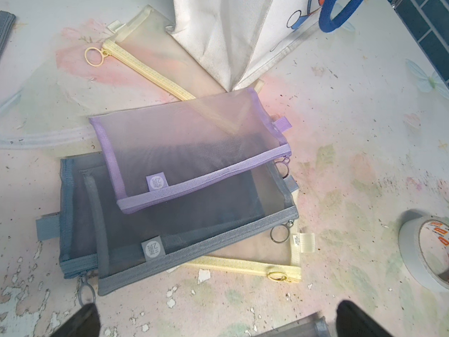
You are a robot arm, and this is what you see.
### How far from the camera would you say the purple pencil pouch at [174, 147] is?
The depth is 0.314 m.

